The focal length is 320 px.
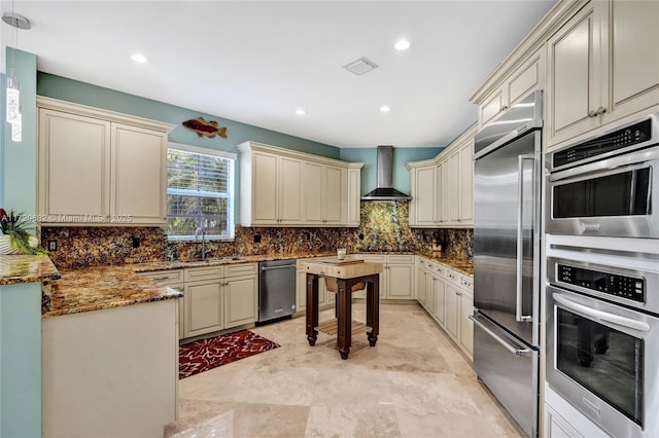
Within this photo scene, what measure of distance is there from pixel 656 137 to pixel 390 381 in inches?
95.9

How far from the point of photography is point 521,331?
2.05 metres

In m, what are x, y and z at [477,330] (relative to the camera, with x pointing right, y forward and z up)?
(1.24, 2.67, -0.94)

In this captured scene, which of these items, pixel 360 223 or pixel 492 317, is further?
pixel 360 223

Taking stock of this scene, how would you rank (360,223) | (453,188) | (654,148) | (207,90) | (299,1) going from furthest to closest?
(360,223), (453,188), (207,90), (299,1), (654,148)

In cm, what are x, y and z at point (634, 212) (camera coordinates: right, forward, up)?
(122, 127, 3)

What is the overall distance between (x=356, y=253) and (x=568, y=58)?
4074mm

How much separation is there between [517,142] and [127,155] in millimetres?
3594

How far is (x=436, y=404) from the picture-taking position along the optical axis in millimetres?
2416

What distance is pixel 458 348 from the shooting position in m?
3.46

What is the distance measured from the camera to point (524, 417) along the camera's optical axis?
200 centimetres

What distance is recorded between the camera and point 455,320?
348cm

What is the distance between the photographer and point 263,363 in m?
3.12

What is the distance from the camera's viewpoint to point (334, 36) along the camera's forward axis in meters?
2.45

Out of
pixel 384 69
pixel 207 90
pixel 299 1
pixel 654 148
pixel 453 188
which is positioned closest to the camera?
pixel 654 148

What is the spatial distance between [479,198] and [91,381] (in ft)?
9.54

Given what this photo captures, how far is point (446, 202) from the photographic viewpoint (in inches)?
185

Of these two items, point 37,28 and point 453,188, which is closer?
point 37,28

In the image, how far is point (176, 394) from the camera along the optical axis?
2031 mm

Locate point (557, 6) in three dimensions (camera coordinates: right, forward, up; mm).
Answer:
(1219, 1698, 1137)

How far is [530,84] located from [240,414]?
299 cm

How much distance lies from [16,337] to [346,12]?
8.57 ft
